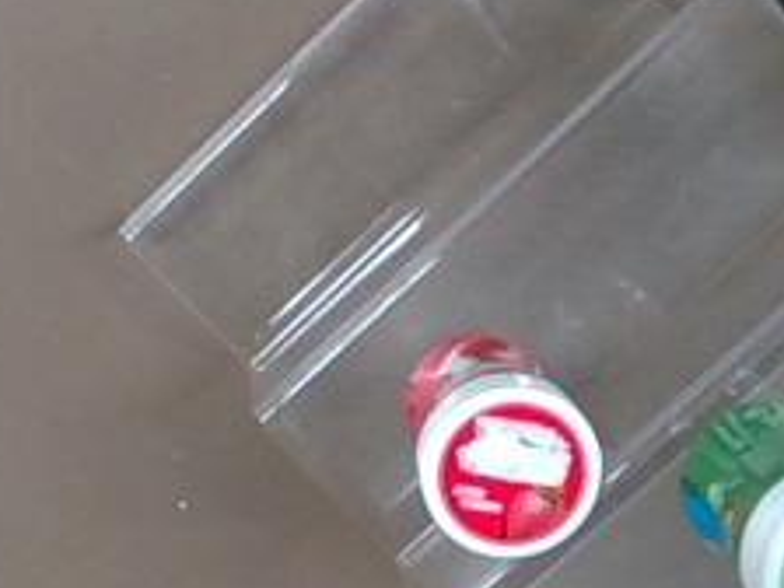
[request] is the lid at pixel column 505, row 446 thinner than 8 cm across
(Y/N)
[reply] Y
[request] Tell me the distance from the camera to the lid at pixel column 505, row 446.
[reply] 40.4 cm
